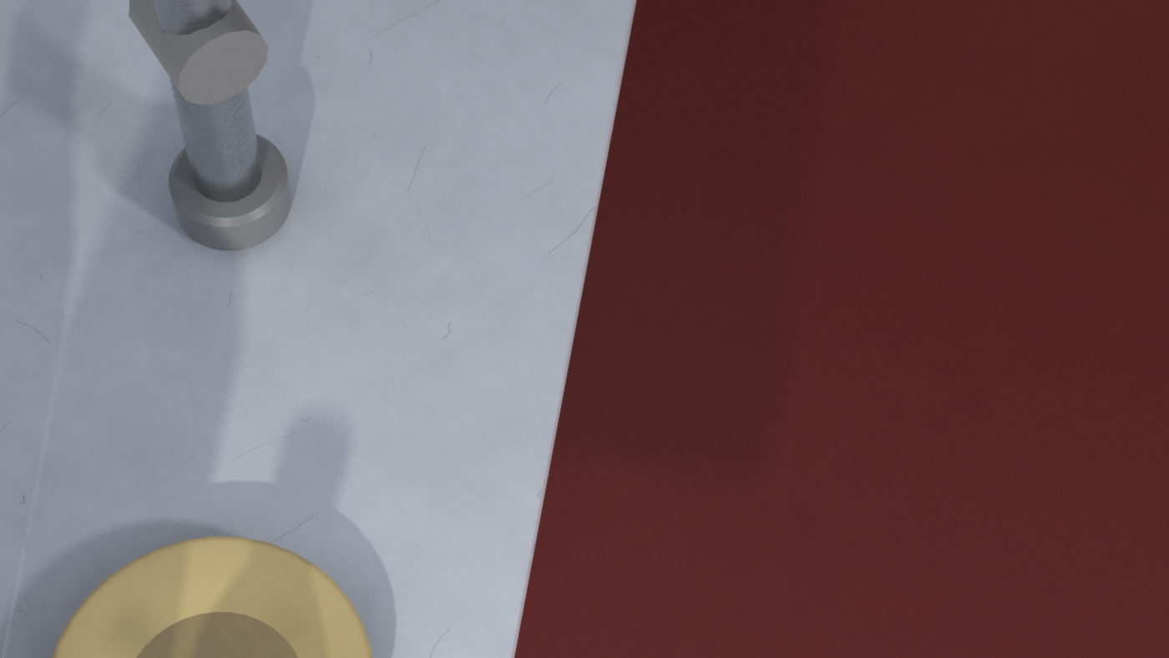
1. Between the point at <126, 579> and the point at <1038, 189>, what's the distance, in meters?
1.43m.
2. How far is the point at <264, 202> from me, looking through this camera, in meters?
1.26m.
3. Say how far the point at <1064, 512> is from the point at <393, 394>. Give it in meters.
1.08m.
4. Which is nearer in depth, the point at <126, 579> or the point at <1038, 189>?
The point at <126, 579>.
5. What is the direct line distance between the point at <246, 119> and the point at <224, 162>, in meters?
0.03m.
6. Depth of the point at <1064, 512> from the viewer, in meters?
2.12m.
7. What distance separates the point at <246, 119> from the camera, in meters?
1.21m.
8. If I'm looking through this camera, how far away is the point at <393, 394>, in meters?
1.24m.
